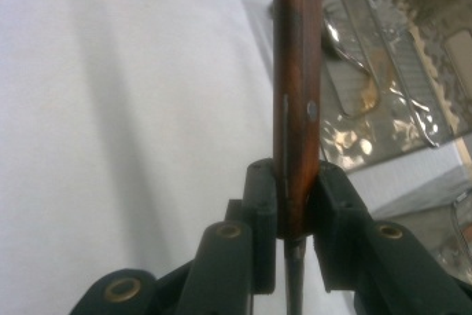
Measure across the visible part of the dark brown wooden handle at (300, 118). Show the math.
Actual size ≈ 1.2 cm
Endpoints: (275, 118), (317, 118)
Size in pixels = 317 - 275 = 42 px
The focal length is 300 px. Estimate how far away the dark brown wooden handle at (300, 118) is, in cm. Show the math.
Distance = focal length * actual size / size in pixels = 300 * 1.2 / 42 = 8.6 cm
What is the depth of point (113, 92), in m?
0.150
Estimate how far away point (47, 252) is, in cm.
11.7
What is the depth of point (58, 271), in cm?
11.8
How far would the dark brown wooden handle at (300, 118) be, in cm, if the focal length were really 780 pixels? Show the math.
Distance = focal length * actual size / size in pixels = 780 * 1.2 / 42 = 22.3 cm
